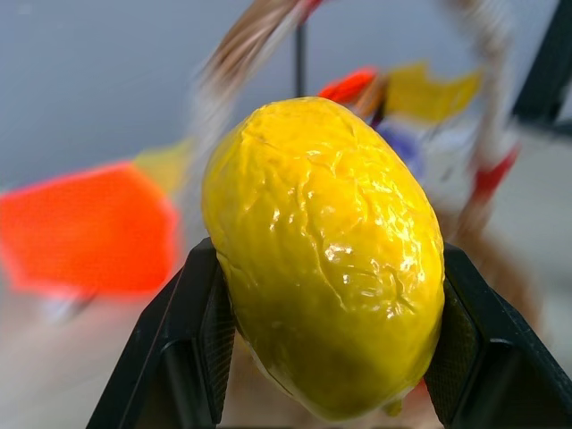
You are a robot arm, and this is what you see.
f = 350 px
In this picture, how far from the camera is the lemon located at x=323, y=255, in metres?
0.06 metres
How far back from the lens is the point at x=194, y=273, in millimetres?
71 millimetres
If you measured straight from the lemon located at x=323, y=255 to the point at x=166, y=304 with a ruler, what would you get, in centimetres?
3 centimetres
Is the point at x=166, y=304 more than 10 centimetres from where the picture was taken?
no
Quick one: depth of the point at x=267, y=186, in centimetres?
6 centimetres
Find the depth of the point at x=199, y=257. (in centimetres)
7 centimetres
